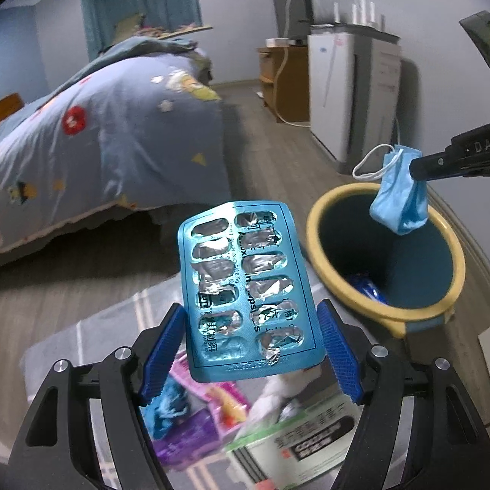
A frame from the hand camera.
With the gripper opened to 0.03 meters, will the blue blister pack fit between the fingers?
no

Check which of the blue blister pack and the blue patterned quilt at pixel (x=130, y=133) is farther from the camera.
My answer is the blue patterned quilt.

